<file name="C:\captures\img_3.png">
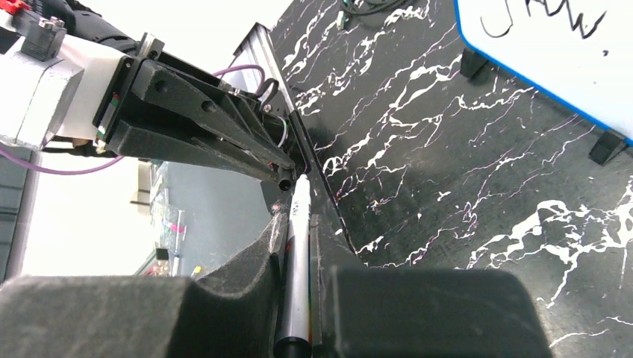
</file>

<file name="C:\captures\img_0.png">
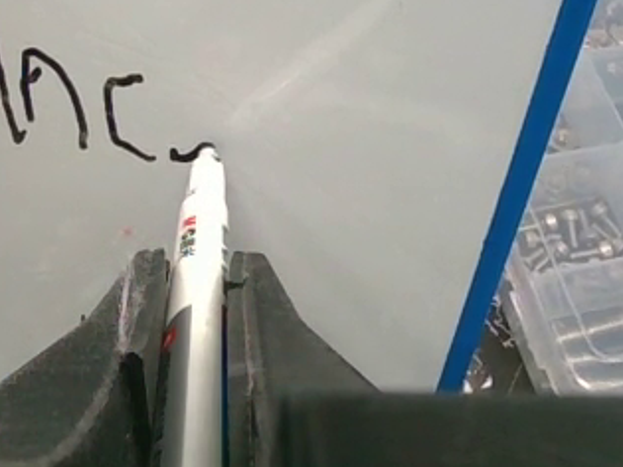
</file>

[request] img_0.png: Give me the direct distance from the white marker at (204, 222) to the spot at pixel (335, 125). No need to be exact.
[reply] ~4 cm.
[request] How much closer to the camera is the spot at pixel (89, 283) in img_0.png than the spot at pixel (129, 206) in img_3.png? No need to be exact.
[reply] 207 cm.
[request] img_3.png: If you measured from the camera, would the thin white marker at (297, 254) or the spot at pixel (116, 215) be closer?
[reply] The thin white marker at (297, 254).
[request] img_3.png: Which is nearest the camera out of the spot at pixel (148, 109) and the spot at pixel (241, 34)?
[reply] The spot at pixel (148, 109).
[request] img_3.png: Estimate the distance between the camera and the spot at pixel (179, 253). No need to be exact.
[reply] ~75 cm.
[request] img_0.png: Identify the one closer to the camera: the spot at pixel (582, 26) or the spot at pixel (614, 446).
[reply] The spot at pixel (614, 446).
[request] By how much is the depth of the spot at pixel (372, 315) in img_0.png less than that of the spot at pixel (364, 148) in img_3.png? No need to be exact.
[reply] 22 cm.
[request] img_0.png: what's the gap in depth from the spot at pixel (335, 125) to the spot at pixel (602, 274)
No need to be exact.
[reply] ~14 cm.
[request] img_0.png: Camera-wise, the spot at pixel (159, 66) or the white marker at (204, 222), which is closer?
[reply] The white marker at (204, 222).
